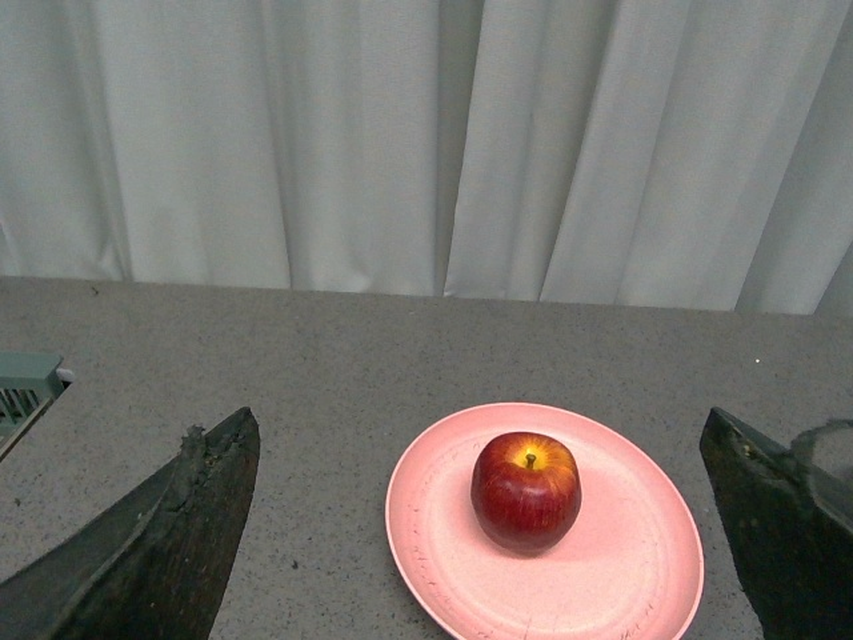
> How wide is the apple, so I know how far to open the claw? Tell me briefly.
73 millimetres or so.
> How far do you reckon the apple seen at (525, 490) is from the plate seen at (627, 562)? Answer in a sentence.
It's about 108 millimetres.
